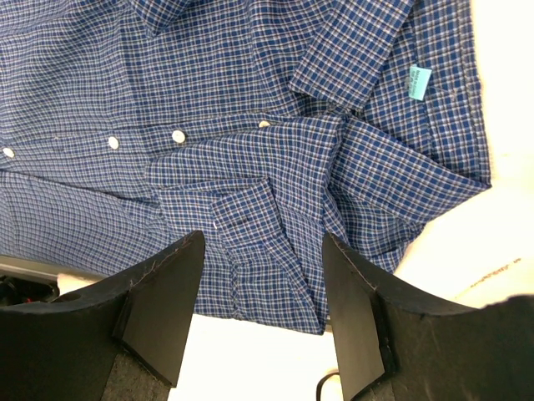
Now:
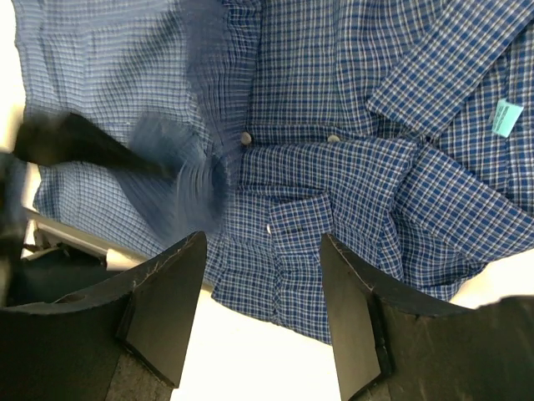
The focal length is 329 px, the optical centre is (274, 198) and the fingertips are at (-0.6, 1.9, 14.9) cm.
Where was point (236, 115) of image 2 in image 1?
[166, 114]
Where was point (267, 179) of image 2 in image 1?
[205, 174]
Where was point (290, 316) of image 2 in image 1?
[251, 308]
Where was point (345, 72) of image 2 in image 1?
[263, 55]
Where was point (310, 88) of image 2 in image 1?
[235, 77]
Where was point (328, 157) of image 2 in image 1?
[261, 143]
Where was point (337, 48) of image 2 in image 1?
[252, 33]
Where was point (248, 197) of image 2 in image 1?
[189, 196]
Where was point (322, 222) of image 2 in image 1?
[266, 209]
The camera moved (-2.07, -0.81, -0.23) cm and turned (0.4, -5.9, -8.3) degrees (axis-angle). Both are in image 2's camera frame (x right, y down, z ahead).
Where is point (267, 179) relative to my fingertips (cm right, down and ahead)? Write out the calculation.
Match in image 1: (205, 174)
Lens distortion: small
With the camera's turn undone = (205, 174) rotated by (-0.4, 5.9, 8.3) degrees = (244, 170)
Disparity in x = 244 - 267 = -23 px
Pixels from centre = 244 - 274 = -30 px
Depth = (focal length × move right - pixels from centre × move ahead) / disparity = (329 × (-2.07) - (-30) × (-0.23)) / (-23) = (-681.03 - 6.9) / (-23) = -687.93 / (-23) = 29.9 cm
Right of the camera = (x - centre x) × depth / focal length = (267 - 274) × 29.9 / 329 = -0.6 cm
Down from the camera = (y - centre y) × depth / focal length = (179 - 198) × 29.9 / 329 = -1.7 cm
Offset = (right, down, depth) - fingertips = (-0.6, -1.7, 29.9) - (-0.6, 1.9, 14.9) = (0.0, -3.6, 15.0) cm
Between the fingers? no
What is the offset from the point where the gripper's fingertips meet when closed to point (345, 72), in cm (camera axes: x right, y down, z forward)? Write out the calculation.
Match in image 1: (263, 55)
Lens distortion: small
With the camera's turn undone = (263, 55) rotated by (-0.4, 5.9, 8.3) degrees = (317, 59)
Disparity in x = 317 - 345 = -28 px
Pixels from centre = 317 - 274 = 43 px
Depth = (focal length × move right - pixels from centre × move ahead) / disparity = (329 × (-2.07) - 43 × (-0.23)) / (-28) = (-681.03 - (-9.89)) / (-28) = -671.14 / (-28) = 24.0 cm
Right of the camera = (x - centre x) × depth / focal length = (345 - 274) × 24.0 / 329 = 5.2 cm
Down from the camera = (y - centre y) × depth / focal length = (72 - 198) × 24.0 / 329 = -9.2 cm
Offset = (right, down, depth) - fingertips = (5.2, -9.2, 24.0) - (-0.6, 1.9, 14.9) = (5.8, -11.1, 9.1) cm
Between the fingers? no
